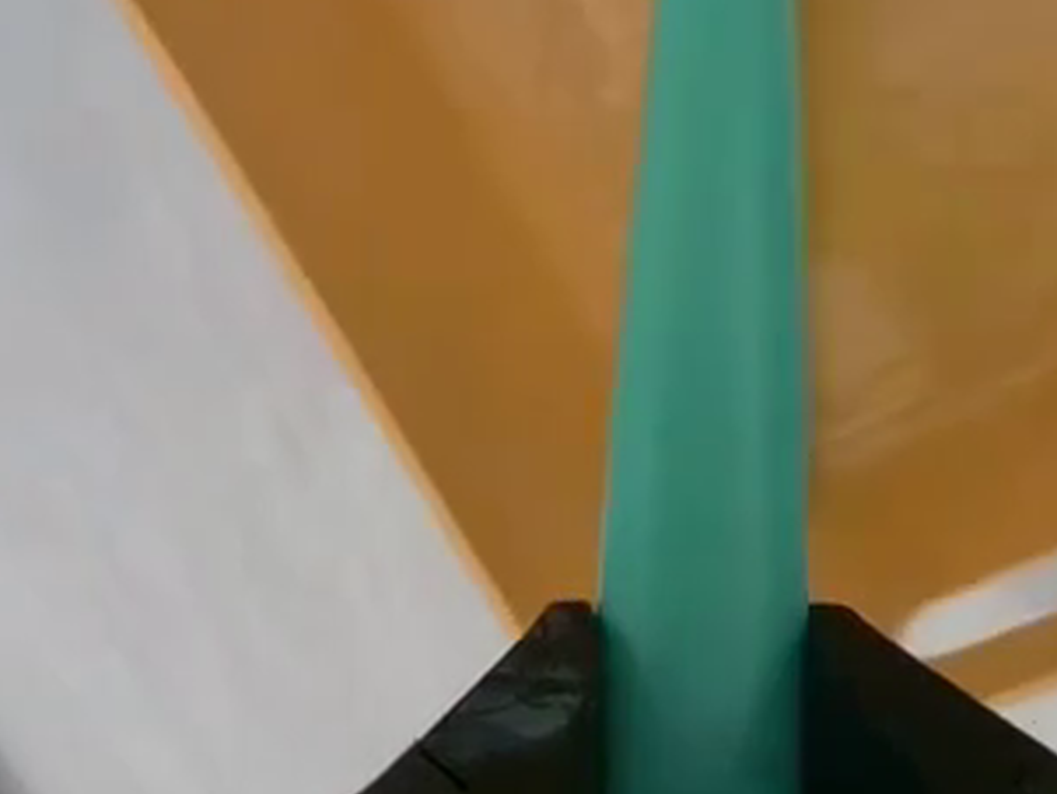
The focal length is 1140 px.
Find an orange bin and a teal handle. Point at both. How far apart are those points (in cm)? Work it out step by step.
Orange bin: pixel (1044, 285), depth ≈ 21.0 cm
Teal handle: pixel (712, 428), depth ≈ 10.1 cm
Gap in the image plane ≈ 7.9 cm
Depth gap = 21.0 − 10.1 = 10.9 cm
Total distance = √(gap in the image plane² + depth gap²) = √(7.9² + 10.9²) = 13.5 cm
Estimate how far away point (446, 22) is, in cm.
20.7
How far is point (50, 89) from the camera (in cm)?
23.3
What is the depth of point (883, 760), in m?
0.075
